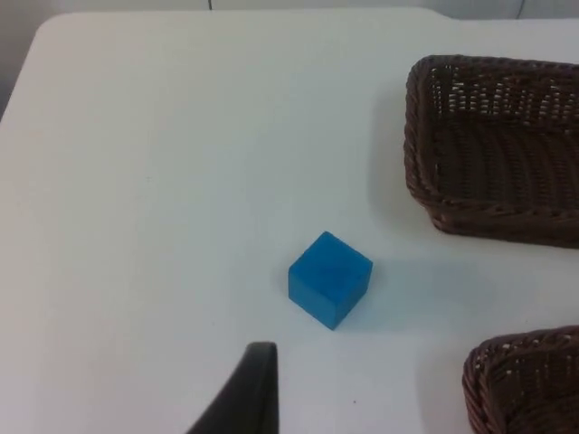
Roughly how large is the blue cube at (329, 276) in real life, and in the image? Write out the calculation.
Actual size ≈ 6.6 cm
Edge pixels: (304, 309), (352, 248)
Size in the image = sqrt((352 - 304)^2 + (309 - 248)^2) = 78 px
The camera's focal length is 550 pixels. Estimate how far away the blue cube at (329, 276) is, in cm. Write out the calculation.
Depth = focal length * actual size / size in the image = 550 * 6.6 / 78 = 46.5 cm
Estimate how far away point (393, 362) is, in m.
0.443
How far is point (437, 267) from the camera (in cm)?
49.2
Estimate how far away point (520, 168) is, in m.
0.537
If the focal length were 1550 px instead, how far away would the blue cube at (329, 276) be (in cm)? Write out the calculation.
Depth = focal length * actual size / size in the image = 1550 * 6.6 / 78 = 131.2 cm
